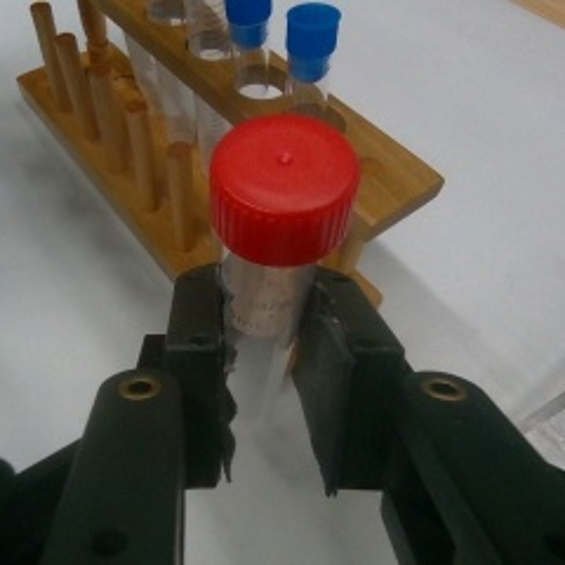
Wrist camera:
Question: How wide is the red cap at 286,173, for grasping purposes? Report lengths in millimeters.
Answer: 19 mm

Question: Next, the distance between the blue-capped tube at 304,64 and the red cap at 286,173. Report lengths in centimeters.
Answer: 11 cm

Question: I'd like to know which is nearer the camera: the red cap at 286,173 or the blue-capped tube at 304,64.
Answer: the red cap

